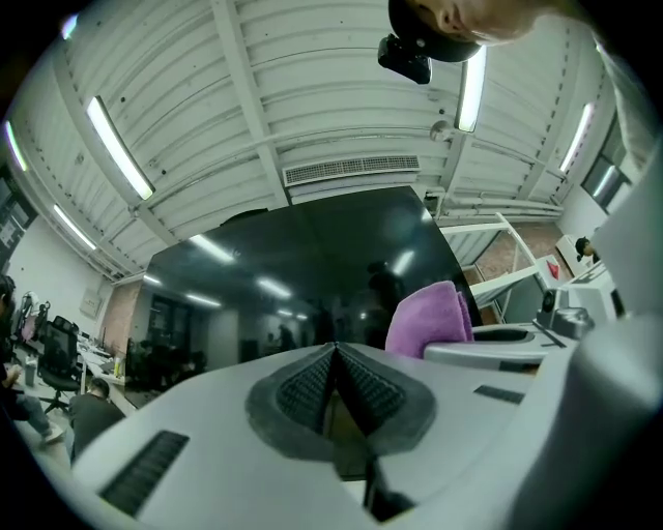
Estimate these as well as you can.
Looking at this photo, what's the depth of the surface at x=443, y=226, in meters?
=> 1.720m.
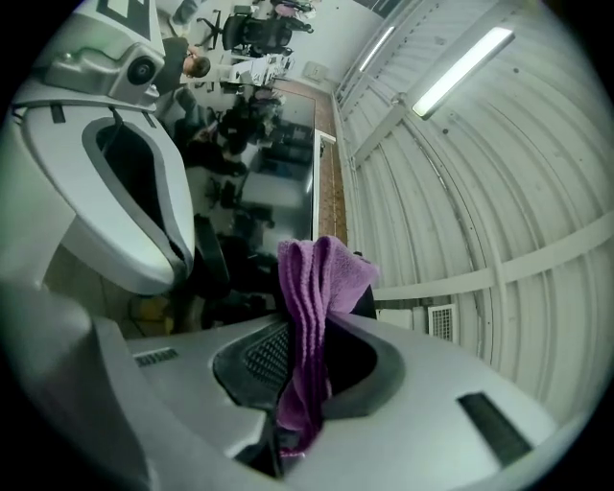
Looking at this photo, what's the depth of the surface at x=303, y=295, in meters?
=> 0.091m.
